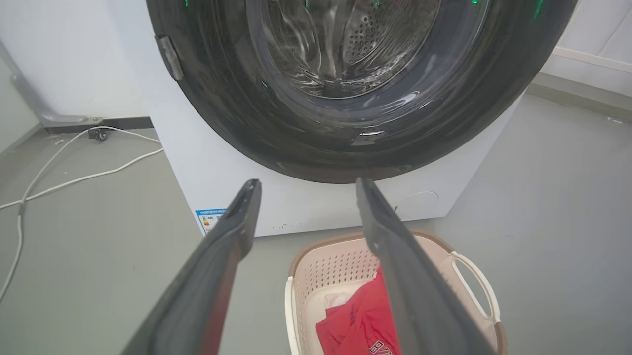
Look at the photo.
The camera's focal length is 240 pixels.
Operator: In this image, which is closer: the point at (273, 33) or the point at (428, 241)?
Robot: point at (273, 33)
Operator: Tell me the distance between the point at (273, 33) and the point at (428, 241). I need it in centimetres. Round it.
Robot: 44
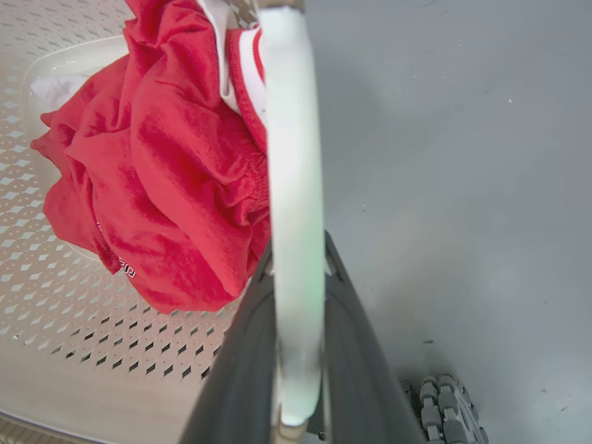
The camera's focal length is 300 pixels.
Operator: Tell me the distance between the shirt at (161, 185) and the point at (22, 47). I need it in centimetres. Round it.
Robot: 22
